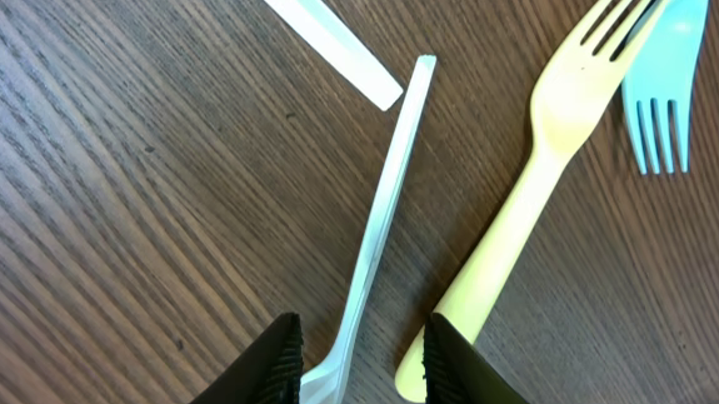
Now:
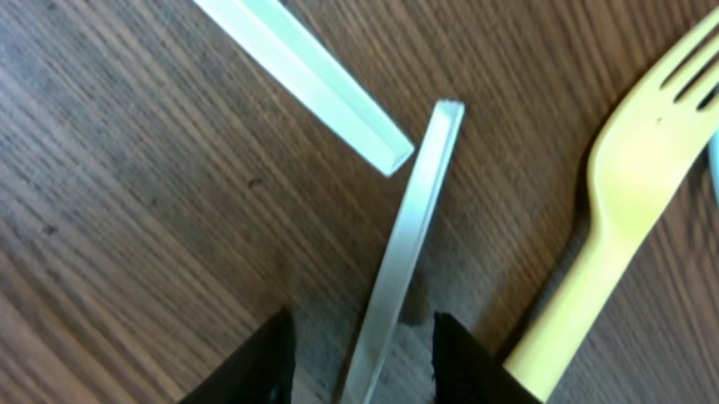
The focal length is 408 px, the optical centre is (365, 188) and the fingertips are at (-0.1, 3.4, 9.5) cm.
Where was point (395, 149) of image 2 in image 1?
[390, 91]
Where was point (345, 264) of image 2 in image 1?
[355, 176]
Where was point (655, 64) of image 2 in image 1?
[576, 26]
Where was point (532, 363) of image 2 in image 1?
[488, 258]
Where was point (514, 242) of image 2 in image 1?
[479, 162]
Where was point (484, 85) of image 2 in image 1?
[452, 44]
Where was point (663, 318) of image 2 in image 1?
[598, 226]
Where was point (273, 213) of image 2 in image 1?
[302, 137]
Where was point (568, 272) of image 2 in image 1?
[518, 182]
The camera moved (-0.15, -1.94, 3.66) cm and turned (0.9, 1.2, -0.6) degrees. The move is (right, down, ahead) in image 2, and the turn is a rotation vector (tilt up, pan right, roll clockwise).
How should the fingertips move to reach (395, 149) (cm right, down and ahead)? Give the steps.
Match in image 1: (390, 91)
Lens distortion: small
Corrected for the turn = (390, 91) rotated by (-0.9, -1.2, 0.6) degrees = (382, 98)
Shift in y = 98 − 149 = -51 px
Pixels from centre = 98 − 188 = -90 px
Depth = (focal length × move down − pixels from centre × move ahead) ÷ shift = (408 × (-1.94) − (-90) × 3.66) ÷ (-51) = (-791.52 − (-329.4)) ÷ (-51) = -462.12 ÷ (-51) = 9.1 cm
Right of the camera = (x − centre x) × depth ÷ focal length = (395 − 365) × 9.1 ÷ 408 = 0.7 cm
Down from the camera = (y − centre y) × depth ÷ focal length = (149 − 188) × 9.1 ÷ 408 = -0.9 cm
From the fingertips = (right, down, depth) − fingertips = (0.7, -0.9, 9.1) − (-0.1, 3.4, 9.5) = (0.8, -4.3, -0.4) cm
Between the fingers? no
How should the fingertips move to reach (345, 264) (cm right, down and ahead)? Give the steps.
Match in image 1: (355, 176)
Lens distortion: small
Corrected for the turn = (355, 176) rotated by (-0.9, -1.2, 0.6) degrees = (347, 182)
Shift in y = 182 − 264 = -82 px
Pixels from centre = 182 − 188 = -6 px
Depth = (focal length × move down − pixels from centre × move ahead) ÷ shift = (408 × (-1.94) − (-6) × 3.66) ÷ (-82) = (-791.52 − (-21.96)) ÷ (-82) = -769.56 ÷ (-82) = 9.4 cm
Right of the camera = (x − centre x) × depth ÷ focal length = (345 − 365) × 9.4 ÷ 408 = -0.5 cm
Down from the camera = (y − centre y) × depth ÷ focal length = (264 − 188) × 9.4 ÷ 408 = 1.8 cm
From the fingertips = (right, down, depth) − fingertips = (-0.5, 1.8, 9.4) − (-0.1, 3.4, 9.5) = (-0.4, -1.6, -0.1) cm
Between the fingers? maybe
